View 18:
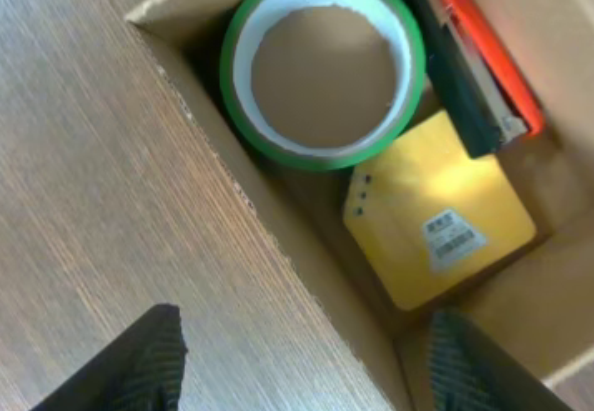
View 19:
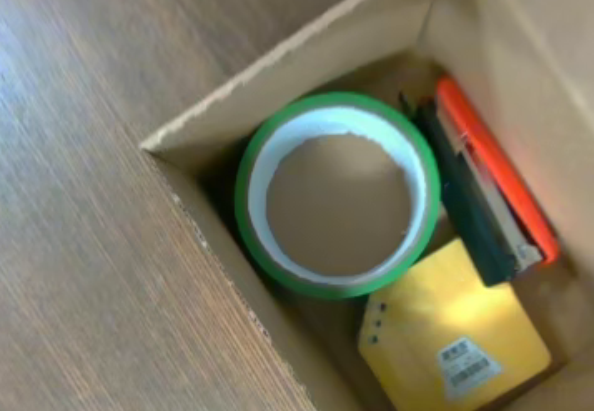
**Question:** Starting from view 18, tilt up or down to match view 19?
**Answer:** Up.

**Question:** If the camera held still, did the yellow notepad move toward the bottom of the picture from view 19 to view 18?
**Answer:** No.

